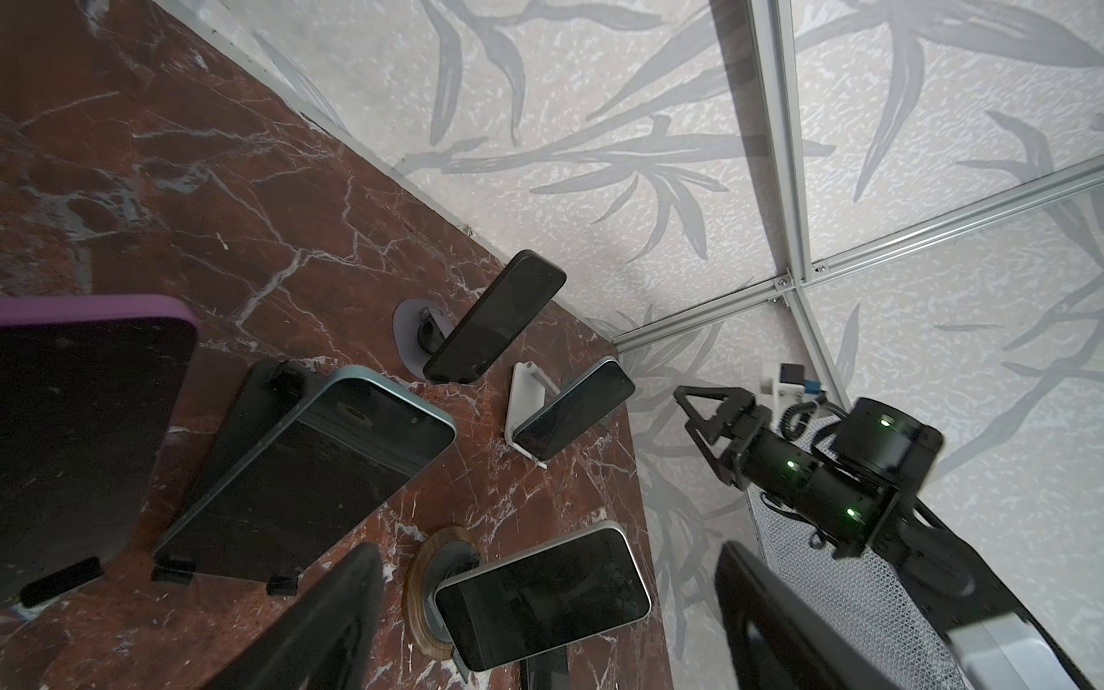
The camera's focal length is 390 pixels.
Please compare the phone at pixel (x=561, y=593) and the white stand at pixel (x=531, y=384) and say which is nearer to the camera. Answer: The phone, it seems.
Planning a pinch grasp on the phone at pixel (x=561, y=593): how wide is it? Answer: I'd say 74 mm.
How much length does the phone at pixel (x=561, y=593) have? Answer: It measures roughly 147 mm.
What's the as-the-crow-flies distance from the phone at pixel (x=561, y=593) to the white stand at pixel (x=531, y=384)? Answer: Close to 280 mm.
